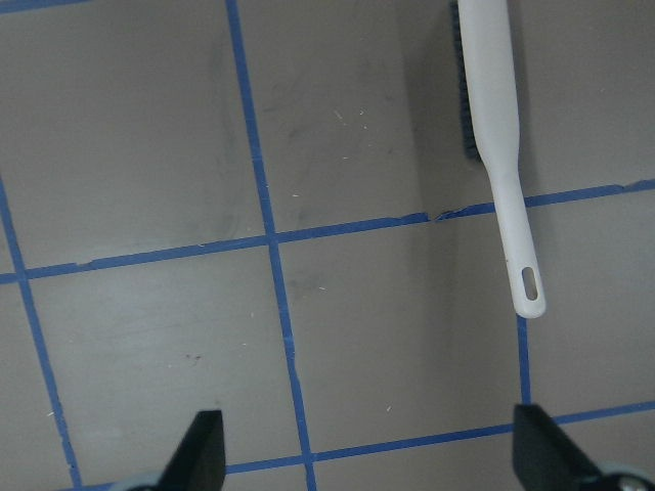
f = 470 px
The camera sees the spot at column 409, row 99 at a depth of 0.441 m.
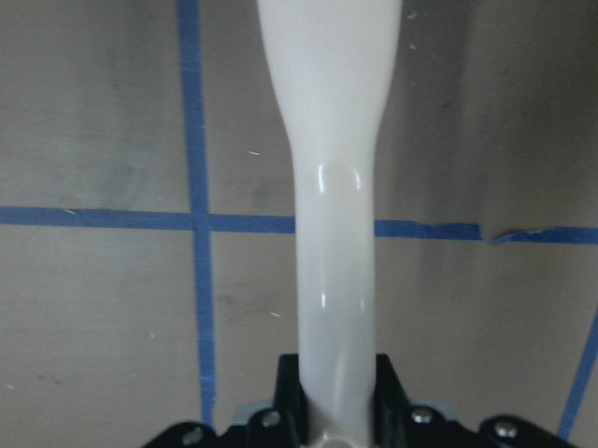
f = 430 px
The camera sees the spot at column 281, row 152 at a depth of 0.221 m.
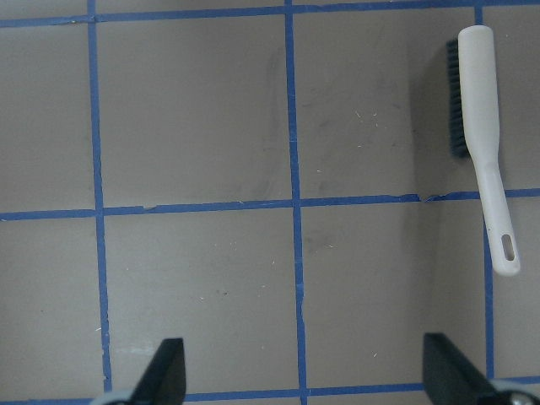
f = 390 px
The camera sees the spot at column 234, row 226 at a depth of 0.487 m.
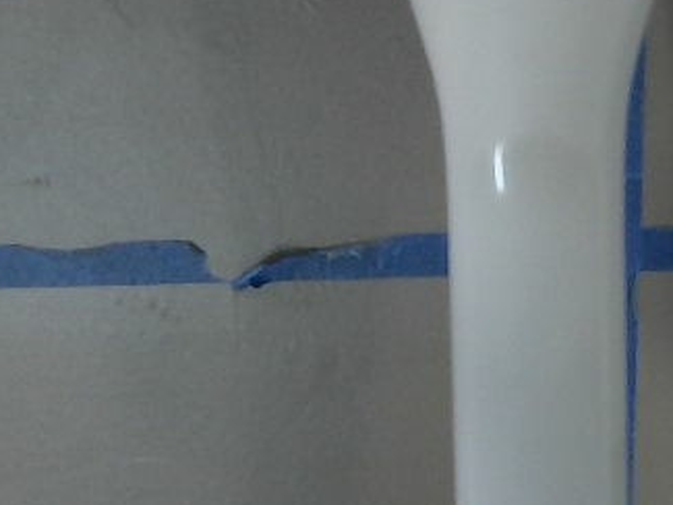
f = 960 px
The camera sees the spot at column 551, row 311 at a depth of 0.121 m.
